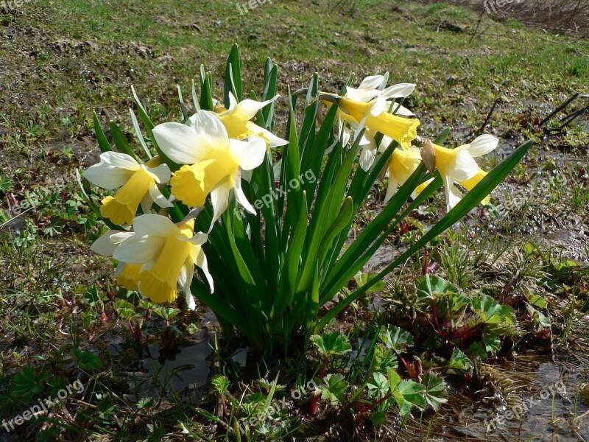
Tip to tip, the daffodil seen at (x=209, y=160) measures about 9.5cm.
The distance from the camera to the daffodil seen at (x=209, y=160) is 46.2cm.
